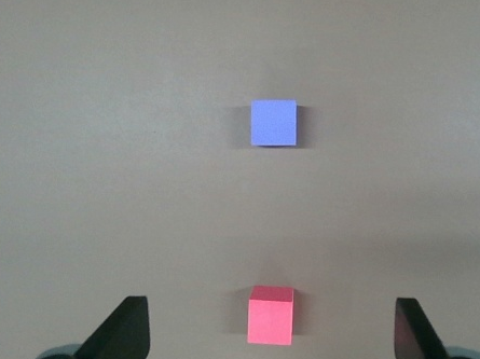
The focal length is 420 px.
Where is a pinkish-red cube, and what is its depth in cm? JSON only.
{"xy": [271, 315], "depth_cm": 57.2}
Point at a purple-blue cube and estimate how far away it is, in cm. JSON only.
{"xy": [274, 124], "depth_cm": 56.1}
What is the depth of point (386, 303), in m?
0.626
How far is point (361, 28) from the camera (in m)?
0.615
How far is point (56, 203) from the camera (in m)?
0.625
